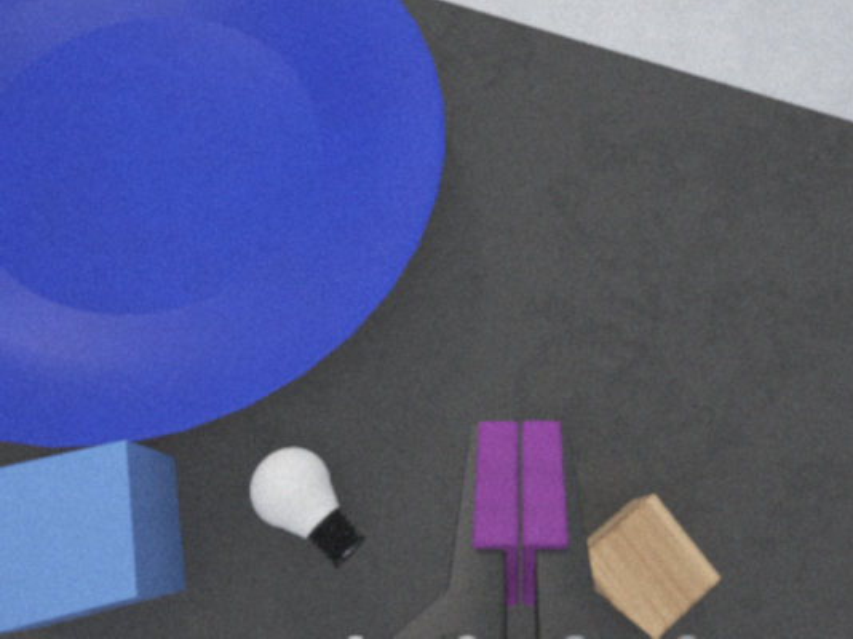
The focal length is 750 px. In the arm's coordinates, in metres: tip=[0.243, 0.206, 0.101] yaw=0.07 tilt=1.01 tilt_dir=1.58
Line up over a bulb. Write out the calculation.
Bulb: at (304, 502)
Going straight down, the gripper lands at: (481, 501)
Gap right in the picture ~ -0.058 m
Gap up in the picture ~ -0.002 m
Picture right, in the arm's axes = (cos(yaw), sin(yaw)) = (cos(0.07), sin(0.07)) = (0.998, 0.070)
Picture up, in the arm's axes = (-sin(yaw), cos(yaw)) = (-0.070, 0.998)
Move = gap right * picture right + gap up * picture up = -0.058 * (0.998, 0.070) + (-0.002) * (-0.070, 0.998) = (-0.058, -0.006) m
Target = tip + move = (0.243, 0.206) + (-0.058, -0.006) = (0.185, 0.200) m
Length of the move = sqrt((-0.058)**2 + (-0.006)**2) = 0.058 m
Lined up before moving (within 0.02 m)? 0.058 >= 0.02, so no
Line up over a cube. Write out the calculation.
Cube: at (649, 566)
Going straight down, the gripper lands at: (481, 501)
Gap right in the picture ~ 0.052 m
Gap up in the picture ~ -0.021 m
Picture right, in the arm's axes = (cos(yaw), sin(yaw)) = (cos(0.07), sin(0.07)) = (0.998, 0.070)
Picture up, in the arm's axes = (-sin(yaw), cos(yaw)) = (-0.070, 0.998)
Move = gap right * picture right + gap up * picture up = 0.052 * (0.998, 0.070) + (-0.021) * (-0.070, 0.998) = (0.053, -0.017) m
Target = tip + move = (0.243, 0.206) + (0.053, -0.017) = (0.296, 0.189) m
Length of the move = sqrt(0.053**2 + (-0.017)**2) = 0.056 m
Lined up before moving (within 0.02 m)? 0.056 >= 0.02, so no
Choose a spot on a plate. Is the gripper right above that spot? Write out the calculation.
Plate: at (194, 160)
Going straight down, the gripper lands at: (481, 501)
Gap right in the picture ~ -0.117 m
Gap up in the picture ~ 0.131 m
Picture right, in the arm's axes = (cos(yaw), sin(yaw)) = (cos(0.07), sin(0.07)) = (0.998, 0.070)
Picture up, in the arm's axes = (-sin(yaw), cos(yaw)) = (-0.070, 0.998)
Move = gap right * picture right + gap up * picture up = -0.117 * (0.998, 0.070) + 0.131 * (-0.070, 0.998) = (-0.126, 0.123) m
Target = tip + move = (0.243, 0.206) + (-0.126, 0.123) = (0.117, 0.329) m
Length of the move = sqrt((-0.126)**2 + 0.123**2) = 0.176 m
Lined up (within 0.02 m)? 0.176 >= 0.02, so no
